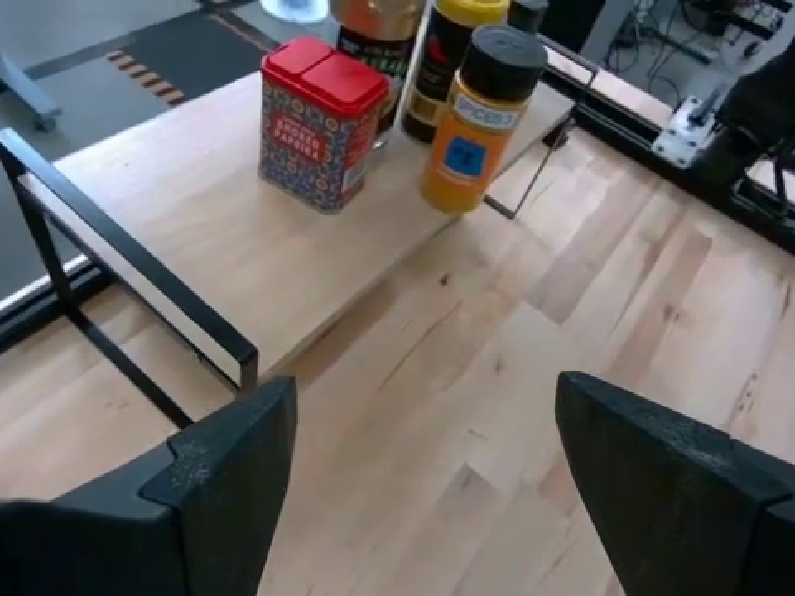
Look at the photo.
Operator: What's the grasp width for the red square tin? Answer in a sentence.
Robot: The true width of the red square tin is 6.6 centimetres.
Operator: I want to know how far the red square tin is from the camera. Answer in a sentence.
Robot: The red square tin appears at a camera distance of 28.7 centimetres.
